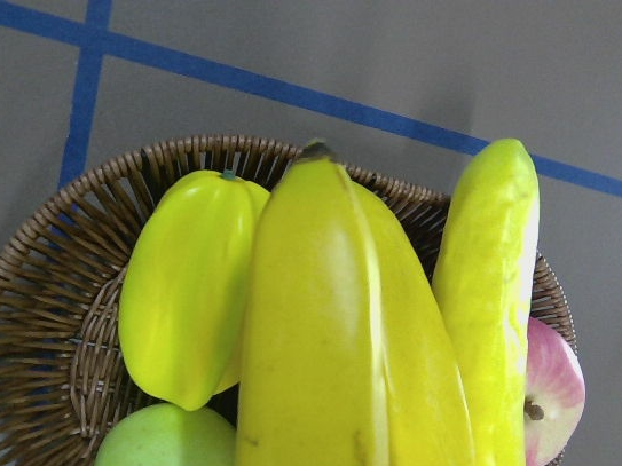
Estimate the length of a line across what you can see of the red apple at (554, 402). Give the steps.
True size: about 6.0 cm
Opposite edges: (552, 458), (557, 333)
Size in the image = sqrt((557 - 552)^2 + (458 - 333)^2) = 125 px
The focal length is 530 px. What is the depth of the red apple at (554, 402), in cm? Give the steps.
Depth = focal length * true size / size in the image = 530 * 6.0 / 125 = 25.4 cm
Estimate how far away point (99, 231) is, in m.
0.23
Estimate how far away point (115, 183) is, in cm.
21.4
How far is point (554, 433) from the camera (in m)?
0.25
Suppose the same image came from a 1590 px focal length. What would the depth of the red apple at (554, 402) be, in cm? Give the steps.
Depth = focal length * true size / size in the image = 1590 * 6.0 / 125 = 76.3 cm
